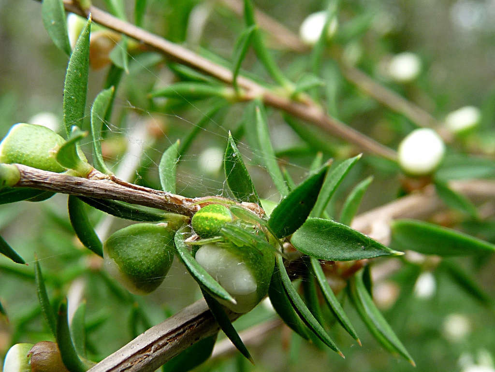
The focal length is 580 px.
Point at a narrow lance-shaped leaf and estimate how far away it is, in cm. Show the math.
Position in the image: (77, 81)
Edges: (67, 136), (89, 16)
Span in pixels = √((89 - 67)² + (136 - 16)²) = 122 px
True span ≈ 1.1 cm
Depth = focal length · true span / span in pixels = 580 · 1.1 / 122 = 5.2 cm
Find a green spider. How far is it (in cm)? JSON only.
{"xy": [231, 228], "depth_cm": 4.6}
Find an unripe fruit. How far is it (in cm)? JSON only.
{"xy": [239, 272], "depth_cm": 4.9}
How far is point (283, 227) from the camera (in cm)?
5.0
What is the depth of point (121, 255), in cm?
5.2
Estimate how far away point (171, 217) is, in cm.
5.2
